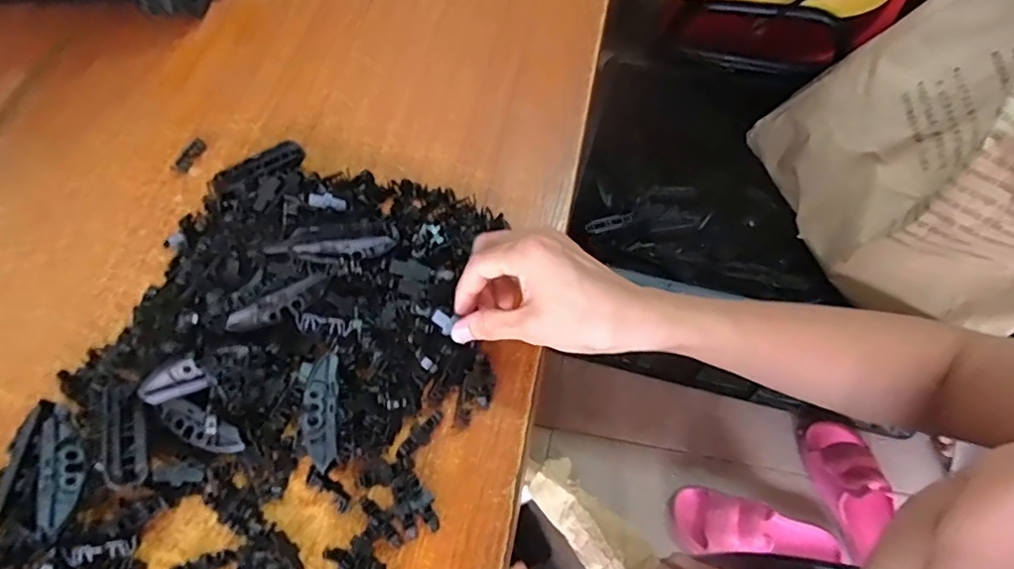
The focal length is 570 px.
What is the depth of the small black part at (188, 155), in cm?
46.7
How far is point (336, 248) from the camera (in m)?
0.379
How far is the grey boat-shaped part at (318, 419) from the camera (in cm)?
34.2
